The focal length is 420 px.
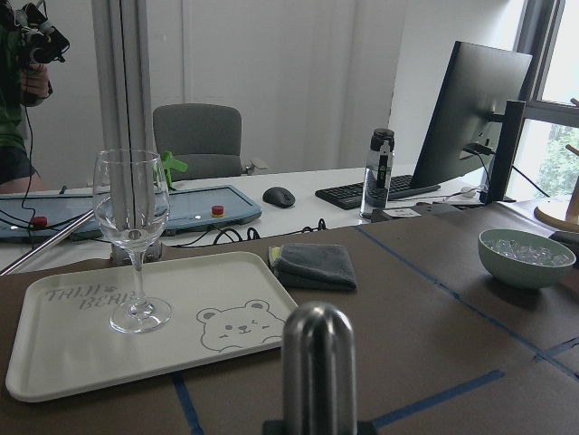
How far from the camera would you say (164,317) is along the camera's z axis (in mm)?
501

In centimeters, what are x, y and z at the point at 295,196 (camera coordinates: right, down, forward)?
(1.6, -7.1, 125.6)

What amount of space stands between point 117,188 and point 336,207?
0.809 metres

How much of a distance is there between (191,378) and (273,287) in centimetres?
19.2

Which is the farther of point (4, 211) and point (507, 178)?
point (507, 178)

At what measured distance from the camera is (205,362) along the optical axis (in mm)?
434

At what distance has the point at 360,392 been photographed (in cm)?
41.6

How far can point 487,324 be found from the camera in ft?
1.778

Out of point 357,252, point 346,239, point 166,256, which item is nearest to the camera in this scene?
point 166,256

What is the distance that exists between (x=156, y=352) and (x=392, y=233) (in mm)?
503

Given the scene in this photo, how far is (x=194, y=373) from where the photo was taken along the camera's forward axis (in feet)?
1.394

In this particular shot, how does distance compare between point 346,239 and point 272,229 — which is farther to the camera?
point 272,229

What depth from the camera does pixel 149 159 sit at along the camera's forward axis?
0.464m

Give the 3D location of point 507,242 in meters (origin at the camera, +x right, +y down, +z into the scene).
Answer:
(0.353, 0.036, 0.681)

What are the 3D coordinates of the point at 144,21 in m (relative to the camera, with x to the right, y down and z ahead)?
(-0.172, -0.235, 0.497)

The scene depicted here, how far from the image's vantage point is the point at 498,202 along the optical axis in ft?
3.304

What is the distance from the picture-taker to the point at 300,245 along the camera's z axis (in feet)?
2.242

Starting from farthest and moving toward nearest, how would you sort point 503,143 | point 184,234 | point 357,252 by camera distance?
point 503,143 → point 184,234 → point 357,252

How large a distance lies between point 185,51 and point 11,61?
1.083 meters

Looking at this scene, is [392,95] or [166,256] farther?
[392,95]

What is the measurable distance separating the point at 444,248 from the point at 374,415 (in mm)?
432

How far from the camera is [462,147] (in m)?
1.013

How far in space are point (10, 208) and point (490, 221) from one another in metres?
1.080
